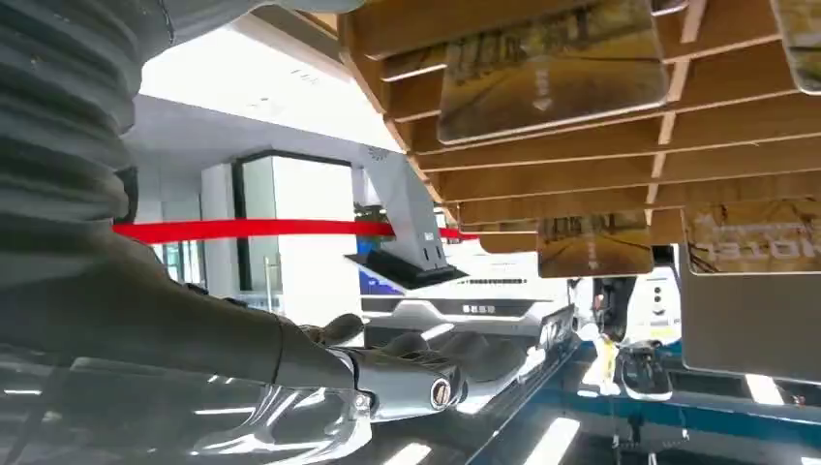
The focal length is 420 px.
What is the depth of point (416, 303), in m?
8.913
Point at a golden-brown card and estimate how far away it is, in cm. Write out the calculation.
Position in the image: (565, 68)
Edge pixels: (442, 88), (658, 47)
Size in the image = sqrt((658 - 442)**2 + (88 - 47)**2) = 220 px
Real size ~ 5.5 cm
Depth = focal length * real size / size in the image = 420 * 5.5 / 220 = 10.5 cm
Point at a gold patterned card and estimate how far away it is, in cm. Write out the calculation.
Position in the image: (750, 237)
Edge pixels: (751, 201), (753, 273)
Size in the image = sqrt((753 - 751)**2 + (273 - 201)**2) = 72 px
Real size ~ 3.3 cm
Depth = focal length * real size / size in the image = 420 * 3.3 / 72 = 19.2 cm
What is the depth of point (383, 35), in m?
0.140
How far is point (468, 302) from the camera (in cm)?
833.9
